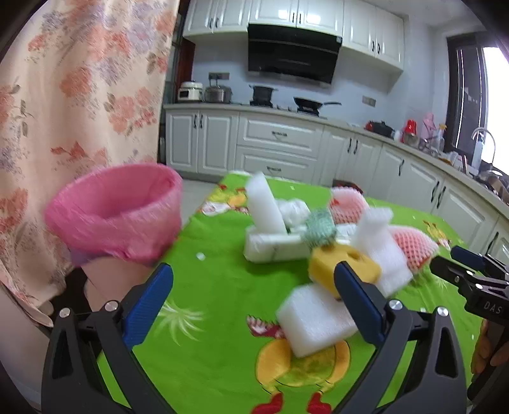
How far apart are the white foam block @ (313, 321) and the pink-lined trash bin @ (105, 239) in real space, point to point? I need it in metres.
It comes to 0.224 metres.
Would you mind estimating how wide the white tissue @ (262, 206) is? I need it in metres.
The white tissue @ (262, 206): about 0.036 metres.
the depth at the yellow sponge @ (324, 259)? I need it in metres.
About 0.170 metres.
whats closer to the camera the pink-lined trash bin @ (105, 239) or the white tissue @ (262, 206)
The pink-lined trash bin is nearer the lens.
